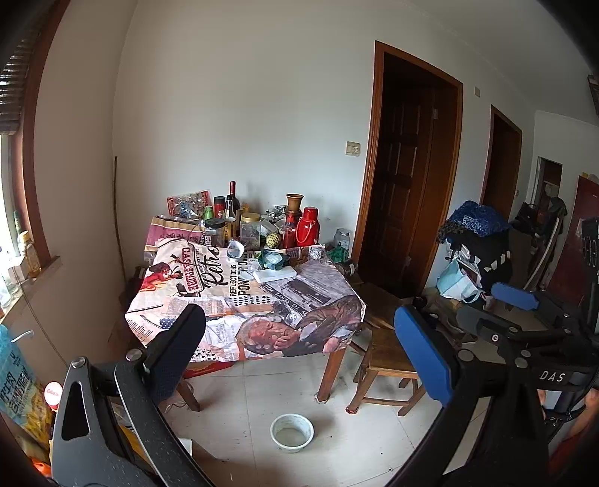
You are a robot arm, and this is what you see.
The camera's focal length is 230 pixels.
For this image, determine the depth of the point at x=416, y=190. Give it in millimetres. 1844 millimetres
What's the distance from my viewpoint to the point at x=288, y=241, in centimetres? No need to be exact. 108 centimetres
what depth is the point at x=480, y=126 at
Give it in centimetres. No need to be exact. 136 centimetres
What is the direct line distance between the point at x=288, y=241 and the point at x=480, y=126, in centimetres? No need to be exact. 195 centimetres
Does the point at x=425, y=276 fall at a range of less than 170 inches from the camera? yep
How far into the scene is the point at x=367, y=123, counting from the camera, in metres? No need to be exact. 1.21 metres
